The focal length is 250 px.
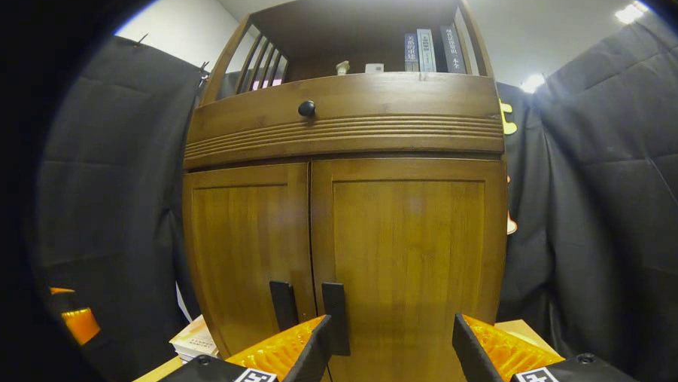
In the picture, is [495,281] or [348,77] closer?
[495,281]

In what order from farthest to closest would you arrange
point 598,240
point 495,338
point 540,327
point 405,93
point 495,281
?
point 540,327 > point 598,240 > point 405,93 > point 495,281 > point 495,338

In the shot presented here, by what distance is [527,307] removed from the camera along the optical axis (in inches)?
28.20

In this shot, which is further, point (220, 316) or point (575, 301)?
point (575, 301)

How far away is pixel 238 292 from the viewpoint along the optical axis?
1.207 feet

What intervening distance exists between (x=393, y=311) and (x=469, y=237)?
0.161 metres

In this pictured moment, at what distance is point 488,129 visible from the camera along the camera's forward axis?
0.931ft

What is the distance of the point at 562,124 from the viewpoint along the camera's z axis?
0.670 m

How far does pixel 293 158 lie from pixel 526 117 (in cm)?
118.2

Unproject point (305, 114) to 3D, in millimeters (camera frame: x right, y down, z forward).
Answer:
(-53, -127, 343)

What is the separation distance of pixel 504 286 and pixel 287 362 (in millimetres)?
1076

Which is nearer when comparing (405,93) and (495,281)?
(495,281)

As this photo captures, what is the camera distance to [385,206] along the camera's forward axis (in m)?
0.310

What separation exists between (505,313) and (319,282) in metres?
0.976

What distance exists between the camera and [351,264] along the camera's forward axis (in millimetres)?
317

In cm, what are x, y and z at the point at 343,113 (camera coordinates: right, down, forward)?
(0.2, -12.9, 34.0)

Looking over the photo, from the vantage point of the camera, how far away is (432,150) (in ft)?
0.999

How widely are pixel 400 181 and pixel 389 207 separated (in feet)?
0.137

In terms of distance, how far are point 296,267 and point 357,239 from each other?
0.355 ft

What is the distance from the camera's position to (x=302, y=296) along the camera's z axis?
1.104 ft

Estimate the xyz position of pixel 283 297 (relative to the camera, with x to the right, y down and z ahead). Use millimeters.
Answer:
(-88, 168, 311)

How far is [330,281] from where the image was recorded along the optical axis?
32.4cm

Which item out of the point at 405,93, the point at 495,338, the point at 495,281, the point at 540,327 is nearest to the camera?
the point at 495,338
